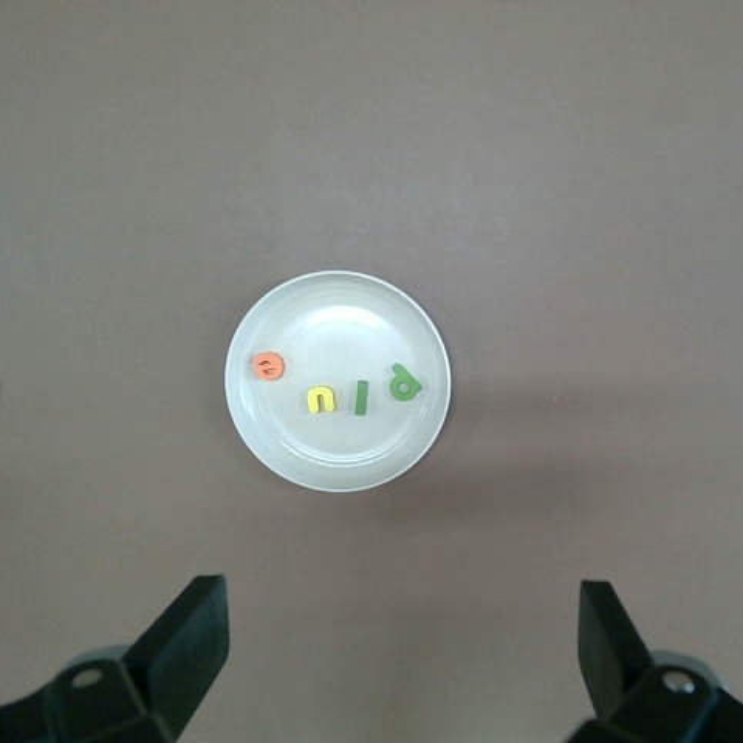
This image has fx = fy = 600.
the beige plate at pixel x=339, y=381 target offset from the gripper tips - 8.5 cm left / 0.8 cm up / 38.9 cm forward
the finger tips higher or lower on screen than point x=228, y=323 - lower
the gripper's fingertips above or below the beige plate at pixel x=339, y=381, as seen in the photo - below
